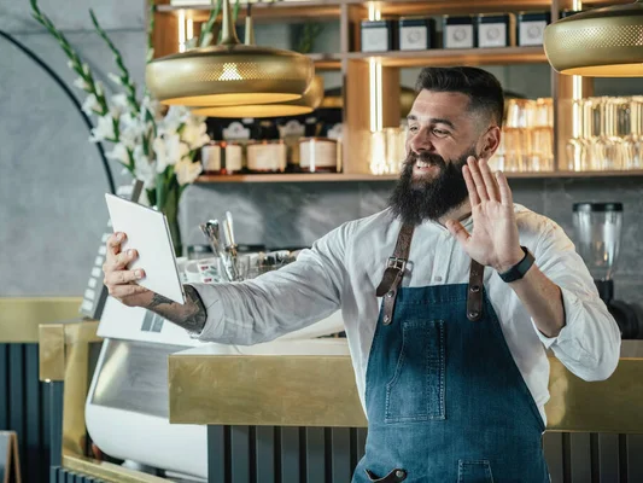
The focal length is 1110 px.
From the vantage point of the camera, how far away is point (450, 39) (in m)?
4.23

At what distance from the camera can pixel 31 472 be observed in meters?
4.68

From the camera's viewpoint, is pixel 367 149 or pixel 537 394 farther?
pixel 367 149

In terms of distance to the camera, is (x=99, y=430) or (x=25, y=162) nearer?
(x=99, y=430)

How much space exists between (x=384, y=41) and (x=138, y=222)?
2.58 meters

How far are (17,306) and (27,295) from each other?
132 mm

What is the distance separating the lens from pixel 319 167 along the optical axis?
14.3 feet

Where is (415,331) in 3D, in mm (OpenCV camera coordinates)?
(171, 163, 2020)

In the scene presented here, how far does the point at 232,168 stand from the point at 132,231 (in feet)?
8.34

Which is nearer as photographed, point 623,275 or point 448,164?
point 448,164

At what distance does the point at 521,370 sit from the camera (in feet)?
6.63

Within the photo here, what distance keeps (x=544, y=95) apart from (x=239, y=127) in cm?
122

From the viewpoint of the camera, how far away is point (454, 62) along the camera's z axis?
435 centimetres

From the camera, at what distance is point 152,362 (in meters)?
3.05

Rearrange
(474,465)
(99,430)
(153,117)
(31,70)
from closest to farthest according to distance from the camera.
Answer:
(474,465) → (99,430) → (153,117) → (31,70)

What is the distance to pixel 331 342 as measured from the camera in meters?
2.60

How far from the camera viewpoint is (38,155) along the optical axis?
491 centimetres

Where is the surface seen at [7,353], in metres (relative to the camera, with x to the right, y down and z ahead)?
(-1.35, 0.48, 4.79)

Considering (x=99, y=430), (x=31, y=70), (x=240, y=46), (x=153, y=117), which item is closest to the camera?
(x=240, y=46)

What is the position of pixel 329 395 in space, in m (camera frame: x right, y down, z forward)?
(0.02, 0.32, 2.34)

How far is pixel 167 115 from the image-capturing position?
425 centimetres

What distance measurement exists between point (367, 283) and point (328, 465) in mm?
505

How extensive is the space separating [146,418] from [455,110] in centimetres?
130
